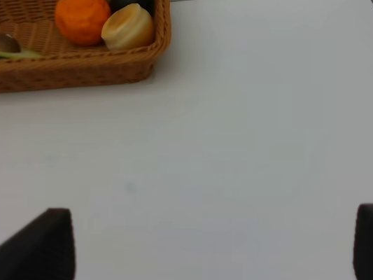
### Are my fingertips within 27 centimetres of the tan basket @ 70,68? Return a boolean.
false

